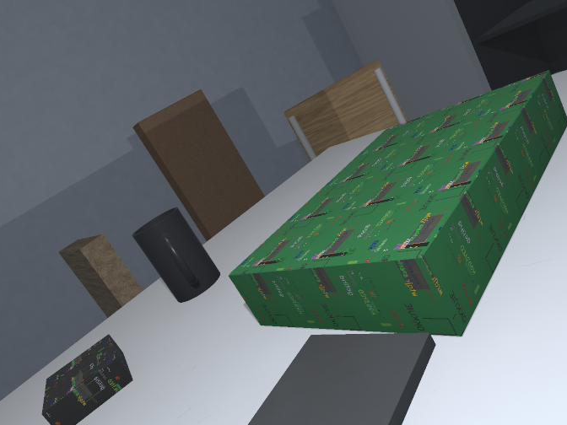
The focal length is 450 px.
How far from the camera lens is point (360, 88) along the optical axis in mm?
1765

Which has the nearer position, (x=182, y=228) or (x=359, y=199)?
(x=359, y=199)

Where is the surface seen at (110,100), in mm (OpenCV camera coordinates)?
(-1006, -648, 2608)

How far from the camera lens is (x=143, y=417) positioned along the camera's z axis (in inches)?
14.36

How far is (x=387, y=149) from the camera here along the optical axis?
47.7cm

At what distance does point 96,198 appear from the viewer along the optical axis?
2556mm

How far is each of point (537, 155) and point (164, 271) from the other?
415 mm

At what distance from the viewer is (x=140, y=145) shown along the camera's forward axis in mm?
2685

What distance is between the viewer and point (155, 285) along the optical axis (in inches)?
28.04

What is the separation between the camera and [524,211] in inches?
13.43

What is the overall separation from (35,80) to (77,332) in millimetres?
1393

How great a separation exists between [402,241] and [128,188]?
2573 mm

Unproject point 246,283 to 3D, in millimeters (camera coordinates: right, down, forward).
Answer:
(-31, 59, 374)

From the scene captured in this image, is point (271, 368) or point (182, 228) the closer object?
point (271, 368)

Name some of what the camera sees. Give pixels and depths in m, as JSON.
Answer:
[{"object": "box", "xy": [85, 383], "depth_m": 0.420}, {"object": "mug", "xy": [187, 248], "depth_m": 0.554}]

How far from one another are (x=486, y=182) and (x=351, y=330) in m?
0.137

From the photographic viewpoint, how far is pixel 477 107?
442 millimetres
